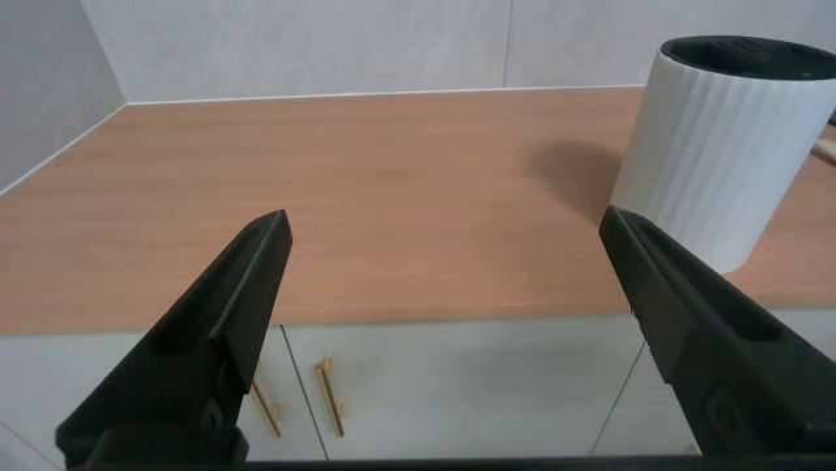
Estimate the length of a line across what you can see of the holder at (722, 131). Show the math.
True size ≈ 15.0 cm
Edge pixels: (646, 86), (794, 174)
Apparent size = sqrt((794 - 646)^2 + (174 - 86)^2) = 172 px
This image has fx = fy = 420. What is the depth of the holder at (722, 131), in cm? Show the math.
Distance = focal length * true size / apparent size = 420 * 15.0 / 172 = 36.6 cm
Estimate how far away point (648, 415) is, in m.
0.612
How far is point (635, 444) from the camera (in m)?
0.675
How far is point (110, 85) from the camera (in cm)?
82.2
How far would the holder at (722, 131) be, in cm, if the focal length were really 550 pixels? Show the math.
Distance = focal length * true size / apparent size = 550 * 15.0 / 172 = 48.0 cm
